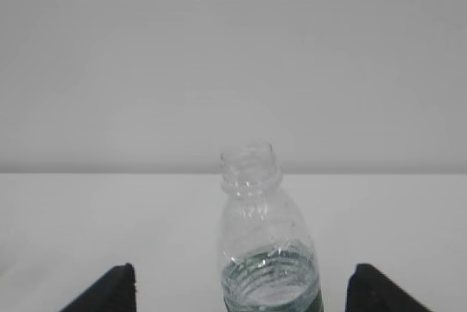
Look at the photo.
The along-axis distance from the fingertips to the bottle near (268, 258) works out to 0.11 m.
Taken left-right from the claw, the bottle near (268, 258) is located 0.02 m to the right.
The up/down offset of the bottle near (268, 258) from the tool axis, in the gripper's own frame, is 0.07 m down.
